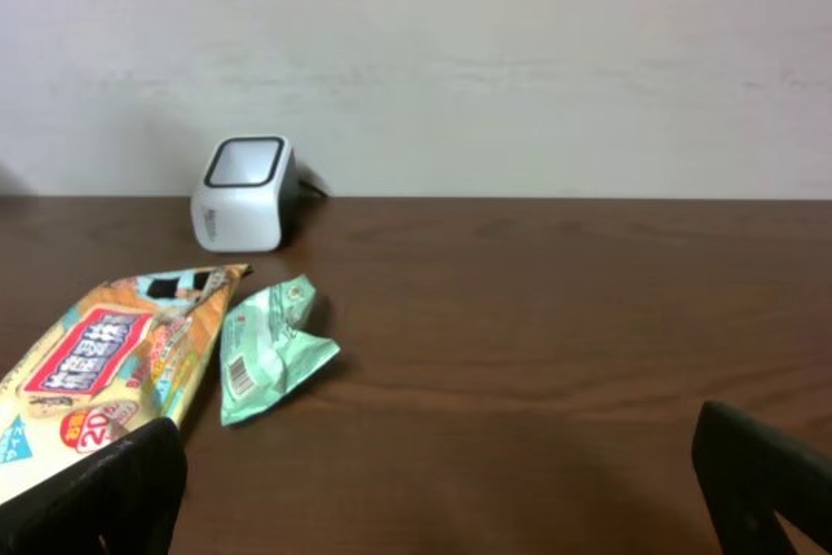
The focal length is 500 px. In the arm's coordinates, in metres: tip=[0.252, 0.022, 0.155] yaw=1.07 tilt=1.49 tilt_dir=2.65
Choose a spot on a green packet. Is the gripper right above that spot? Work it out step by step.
Green packet: at (273, 355)
Going straight down, the gripper lands: below the image
Error right in the image ≈ -0.102 m
Error up in the image ≈ 0.181 m
Image right, in the arm's axes = (cos(yaw), sin(yaw)) = (cos(1.07), sin(1.07)) = (0.480, 0.877)
Image up, in the arm's axes = (-sin(yaw), cos(yaw)) = (-0.877, 0.480)
Move = error right · image right + error up · image up = -0.102 · (0.480, 0.877) + 0.181 · (-0.877, 0.480) = (-0.208, -0.003) m
Goal = tip + move = (0.252, 0.022) + (-0.208, -0.003) = (0.044, 0.019) m
Length of the move = √((-0.208)² + (-0.003)²) = 0.208 m
Lined up (within 0.02 m)? 0.208 ≥ 0.02, so no
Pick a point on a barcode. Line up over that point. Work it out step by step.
Barcode: at (239, 378)
Going straight down, the gripper lands: below the image
Error right in the image ≈ -0.124 m
Error up in the image ≈ 0.173 m
Image right, in the arm's axes = (cos(yaw), sin(yaw)) = (cos(1.07), sin(1.07)) = (0.480, 0.877)
Image up, in the arm's axes = (-sin(yaw), cos(yaw)) = (-0.877, 0.480)
Move = error right · image right + error up · image up = -0.124 · (0.480, 0.877) + 0.173 · (-0.877, 0.480) = (-0.211, -0.026) m
Goal = tip + move = (0.252, 0.022) + (-0.211, -0.026) = (0.041, -0.004) m
Length of the move = √((-0.211)² + (-0.026)²) = 0.213 m
Lined up before the move (within 0.02 m)? 0.213 ≥ 0.02, so no
